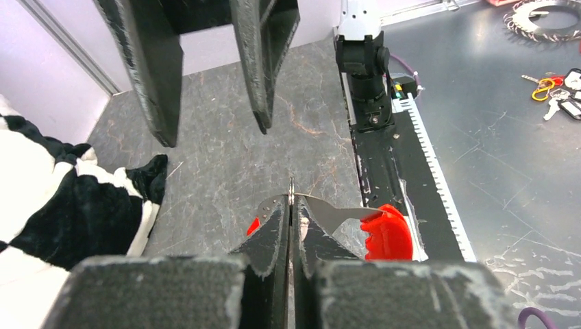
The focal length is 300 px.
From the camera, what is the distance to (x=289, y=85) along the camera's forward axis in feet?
2.37

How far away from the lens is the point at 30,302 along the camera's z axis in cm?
38.8

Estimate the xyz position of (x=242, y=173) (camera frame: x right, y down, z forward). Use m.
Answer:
(-0.104, 0.016, 0.588)

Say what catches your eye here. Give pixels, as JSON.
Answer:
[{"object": "keyring", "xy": [292, 190]}]

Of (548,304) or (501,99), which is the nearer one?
(548,304)

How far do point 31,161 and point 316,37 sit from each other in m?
0.70

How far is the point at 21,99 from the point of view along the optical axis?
0.69 meters

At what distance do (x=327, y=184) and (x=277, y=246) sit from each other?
1.440 ft

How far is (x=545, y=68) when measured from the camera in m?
0.54

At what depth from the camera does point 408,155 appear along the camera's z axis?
508mm

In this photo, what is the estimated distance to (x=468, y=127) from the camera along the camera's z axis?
513 mm

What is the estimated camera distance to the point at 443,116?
1.771 feet

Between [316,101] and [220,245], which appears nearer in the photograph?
[220,245]

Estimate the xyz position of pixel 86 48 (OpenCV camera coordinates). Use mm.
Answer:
(-606, -340, 852)

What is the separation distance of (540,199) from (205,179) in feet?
1.85

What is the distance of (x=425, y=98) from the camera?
579 mm

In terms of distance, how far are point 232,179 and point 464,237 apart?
16.05 inches

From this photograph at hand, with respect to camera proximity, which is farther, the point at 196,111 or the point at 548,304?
the point at 196,111
